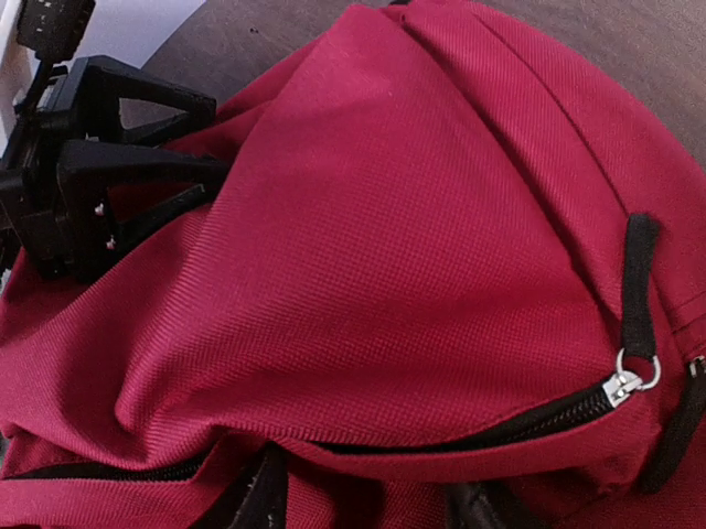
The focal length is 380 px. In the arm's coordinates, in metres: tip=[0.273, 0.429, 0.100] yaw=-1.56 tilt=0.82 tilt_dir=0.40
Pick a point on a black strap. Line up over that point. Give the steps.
Black strap: pixel (643, 230)
Where the gripper would land: (364, 462)
Error right in the image ≈ 0.093 m
Error up in the image ≈ 0.063 m
Image right, in the arm's axes = (cos(yaw), sin(yaw)) = (cos(-1.56), sin(-1.56)) = (0.011, -1.000)
Image up, in the arm's axes = (-sin(yaw), cos(yaw)) = (1.000, 0.011)
Move = error right × image right + error up × image up = 0.093 × (0.011, -1.000) + 0.063 × (1.000, 0.011) = (0.064, -0.092) m
New position = tip + move = (0.273, 0.429) + (0.064, -0.092) = (0.337, 0.337) m
Distance to move = √(0.064² + (-0.092)²) = 0.112 m
Lined up before the move (within 0.02 m)? 0.112 ≥ 0.02, so no
